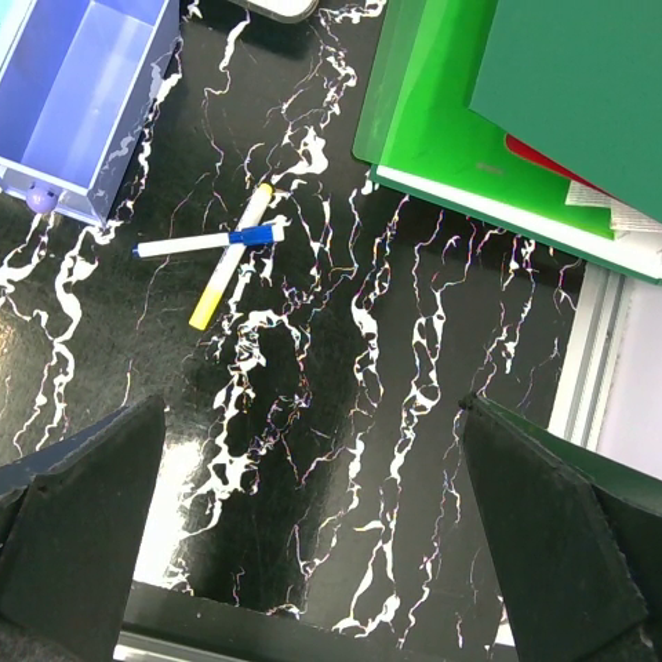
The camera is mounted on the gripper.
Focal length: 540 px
The axial distance from the jaws to the purple-blue bin near x=76, y=97 is 315 mm.
Relative to the jaws, the side-to-side position of the purple-blue bin near x=76, y=97 is 176 mm to the left.
